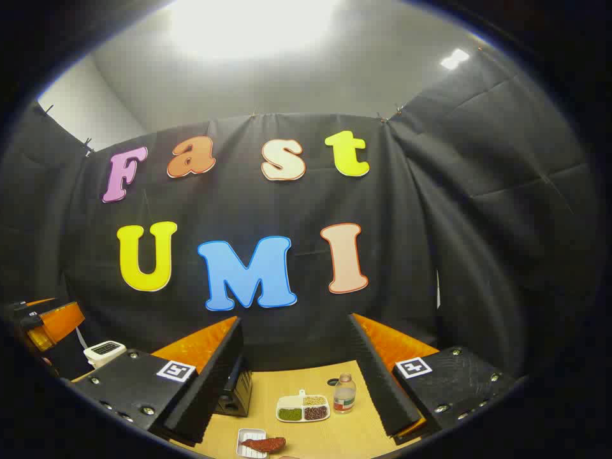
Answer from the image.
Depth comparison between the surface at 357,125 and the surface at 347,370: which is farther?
the surface at 357,125

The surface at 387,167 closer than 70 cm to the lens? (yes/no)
no

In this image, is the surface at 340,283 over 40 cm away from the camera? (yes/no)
yes

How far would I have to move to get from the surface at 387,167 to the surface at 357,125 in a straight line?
~32.8 cm

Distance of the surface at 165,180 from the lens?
~72.5 cm

